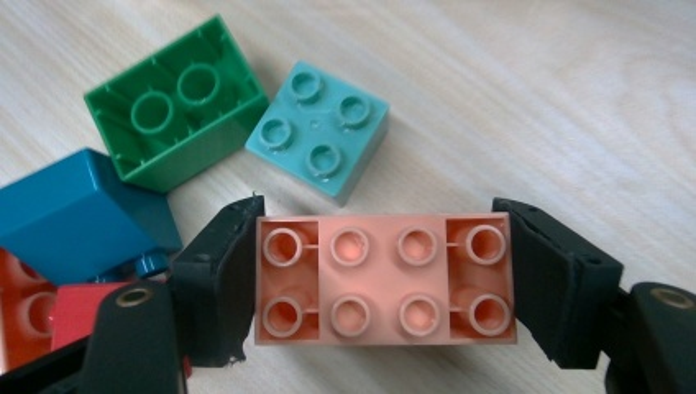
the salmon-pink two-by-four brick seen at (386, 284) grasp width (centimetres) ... 2.8
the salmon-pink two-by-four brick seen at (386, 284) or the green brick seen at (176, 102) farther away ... green brick
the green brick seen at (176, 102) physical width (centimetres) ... 4.6
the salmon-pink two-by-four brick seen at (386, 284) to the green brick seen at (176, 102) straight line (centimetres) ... 8.3
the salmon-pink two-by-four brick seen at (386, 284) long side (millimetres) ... 59
